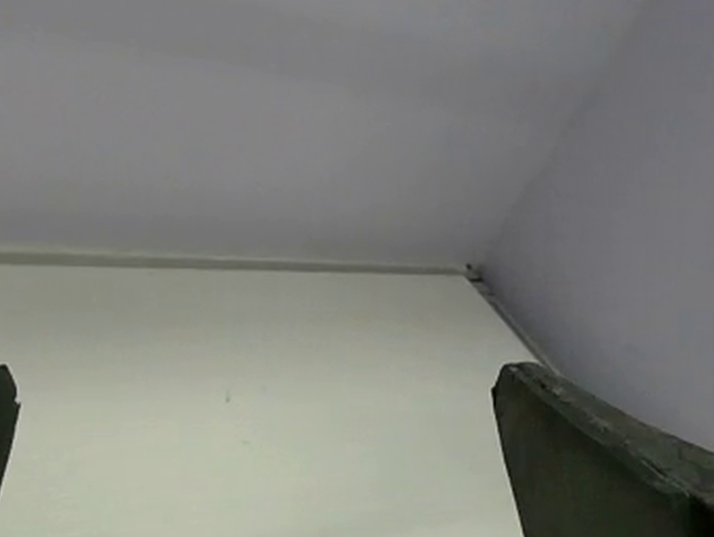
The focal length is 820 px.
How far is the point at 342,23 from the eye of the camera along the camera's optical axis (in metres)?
0.821

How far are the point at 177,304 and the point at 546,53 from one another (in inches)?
20.72

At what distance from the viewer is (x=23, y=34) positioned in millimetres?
670

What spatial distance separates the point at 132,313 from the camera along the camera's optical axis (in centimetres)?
77.5

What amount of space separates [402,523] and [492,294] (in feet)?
1.619

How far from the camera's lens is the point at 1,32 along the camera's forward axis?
66.0 cm

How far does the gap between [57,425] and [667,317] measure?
694 millimetres

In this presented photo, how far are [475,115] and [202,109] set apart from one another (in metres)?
0.352

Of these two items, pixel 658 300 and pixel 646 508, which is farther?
pixel 658 300

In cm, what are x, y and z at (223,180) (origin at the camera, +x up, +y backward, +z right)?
(9.5, -87.5, -14.5)

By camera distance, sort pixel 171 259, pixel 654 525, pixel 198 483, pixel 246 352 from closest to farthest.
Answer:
pixel 654 525 → pixel 198 483 → pixel 246 352 → pixel 171 259

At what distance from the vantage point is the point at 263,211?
3.061 ft

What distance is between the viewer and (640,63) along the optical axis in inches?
40.03

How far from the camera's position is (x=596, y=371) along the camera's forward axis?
1.048 metres

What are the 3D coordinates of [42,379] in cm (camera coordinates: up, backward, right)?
(-9.3, -65.9, -26.3)

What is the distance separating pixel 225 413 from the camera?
2.373 feet

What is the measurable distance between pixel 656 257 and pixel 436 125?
0.992ft

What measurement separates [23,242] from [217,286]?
205 mm

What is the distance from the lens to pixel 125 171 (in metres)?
0.807

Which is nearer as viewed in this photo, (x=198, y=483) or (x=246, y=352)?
(x=198, y=483)

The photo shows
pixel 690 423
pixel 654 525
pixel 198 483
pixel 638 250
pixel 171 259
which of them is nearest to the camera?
pixel 654 525

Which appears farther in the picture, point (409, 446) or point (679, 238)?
point (679, 238)

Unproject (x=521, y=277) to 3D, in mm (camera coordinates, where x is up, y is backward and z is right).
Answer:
(-14, -1147, 224)
